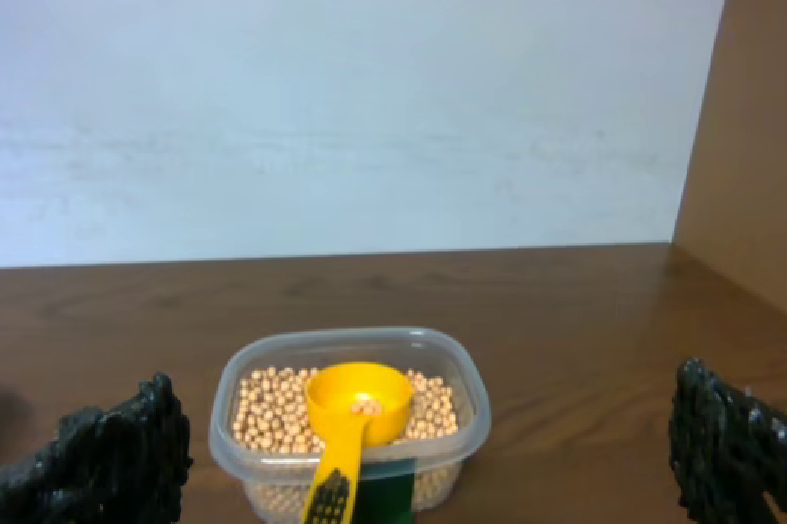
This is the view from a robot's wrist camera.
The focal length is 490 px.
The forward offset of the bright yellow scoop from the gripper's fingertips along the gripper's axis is 0.185 m.
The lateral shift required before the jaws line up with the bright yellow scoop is 0.044 m to the left.
